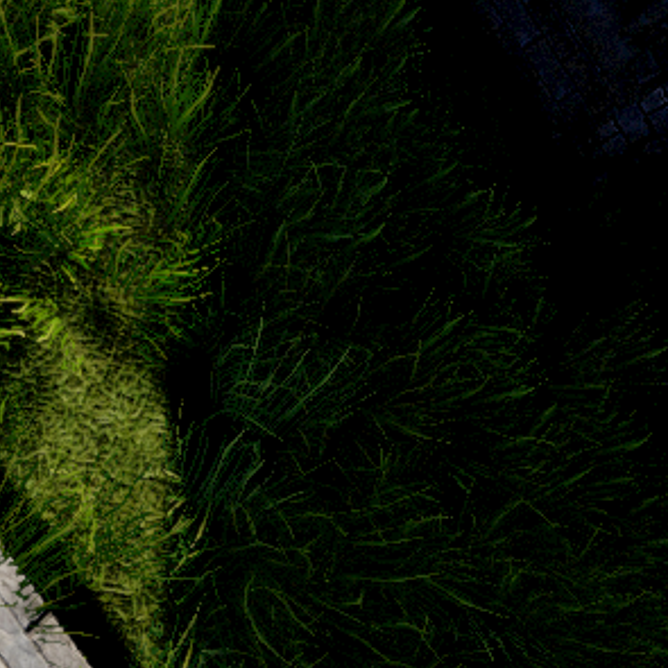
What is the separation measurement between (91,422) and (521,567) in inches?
85.5

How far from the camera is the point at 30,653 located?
9.04ft

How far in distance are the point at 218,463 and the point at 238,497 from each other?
0.83ft

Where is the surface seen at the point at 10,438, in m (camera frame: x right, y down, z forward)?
(-1.17, 0.36, 2.86)

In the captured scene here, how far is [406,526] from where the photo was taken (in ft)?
11.0

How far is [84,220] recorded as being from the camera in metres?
3.25

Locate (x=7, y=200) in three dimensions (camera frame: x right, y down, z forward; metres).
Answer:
(-1.25, -0.54, 2.94)

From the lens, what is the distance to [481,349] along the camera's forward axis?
3.87 metres

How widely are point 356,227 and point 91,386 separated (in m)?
1.37

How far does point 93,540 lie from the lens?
9.05 feet

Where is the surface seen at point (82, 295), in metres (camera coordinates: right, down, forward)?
(-1.06, -0.19, 3.24)

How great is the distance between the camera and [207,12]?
11.4 ft

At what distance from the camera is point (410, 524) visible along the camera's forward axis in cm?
333

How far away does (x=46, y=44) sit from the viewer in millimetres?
3168

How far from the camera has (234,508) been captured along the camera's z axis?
311 cm
